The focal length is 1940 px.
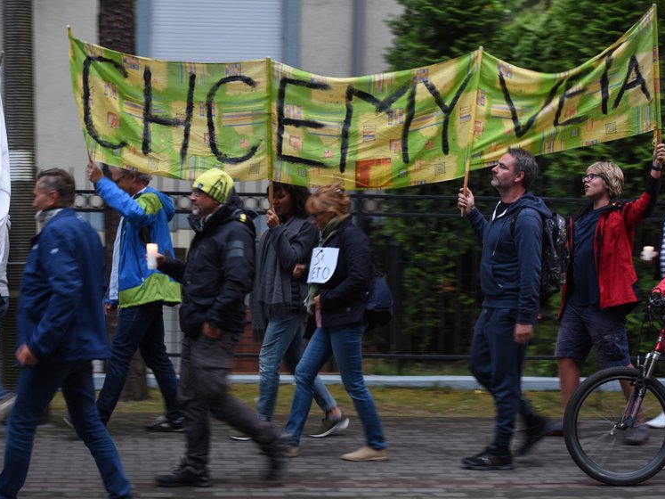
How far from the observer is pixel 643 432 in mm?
12121

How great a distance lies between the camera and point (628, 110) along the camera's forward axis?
14.2 m

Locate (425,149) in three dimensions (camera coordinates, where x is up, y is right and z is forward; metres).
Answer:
(0.74, 0.69, 14.44)

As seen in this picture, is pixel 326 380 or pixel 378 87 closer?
pixel 378 87

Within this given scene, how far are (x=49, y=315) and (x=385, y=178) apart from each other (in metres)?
5.26

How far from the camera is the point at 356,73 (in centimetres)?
2350

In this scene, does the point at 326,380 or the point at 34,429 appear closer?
the point at 34,429

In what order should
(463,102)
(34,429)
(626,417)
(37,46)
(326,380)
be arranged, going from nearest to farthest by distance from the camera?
(34,429), (626,417), (463,102), (326,380), (37,46)

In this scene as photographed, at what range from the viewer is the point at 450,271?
18.5 meters

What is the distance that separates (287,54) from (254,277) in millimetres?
12787

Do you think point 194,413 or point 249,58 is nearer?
point 194,413

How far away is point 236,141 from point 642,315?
5604mm

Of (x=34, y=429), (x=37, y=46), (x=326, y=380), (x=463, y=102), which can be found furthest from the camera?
(x=37, y=46)

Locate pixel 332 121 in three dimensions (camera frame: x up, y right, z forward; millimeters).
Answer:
(942, 0, 14344)

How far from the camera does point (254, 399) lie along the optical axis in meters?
17.0

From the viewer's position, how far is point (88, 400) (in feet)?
33.6

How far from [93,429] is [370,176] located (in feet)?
16.0

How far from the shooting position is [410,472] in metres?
12.4

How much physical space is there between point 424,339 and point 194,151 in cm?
501

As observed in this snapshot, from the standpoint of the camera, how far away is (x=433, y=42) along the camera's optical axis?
1924cm

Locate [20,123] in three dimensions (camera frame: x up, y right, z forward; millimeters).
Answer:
(925, -2287, 14269)

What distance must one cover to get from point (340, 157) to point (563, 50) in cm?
533

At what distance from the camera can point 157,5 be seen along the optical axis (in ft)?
77.7
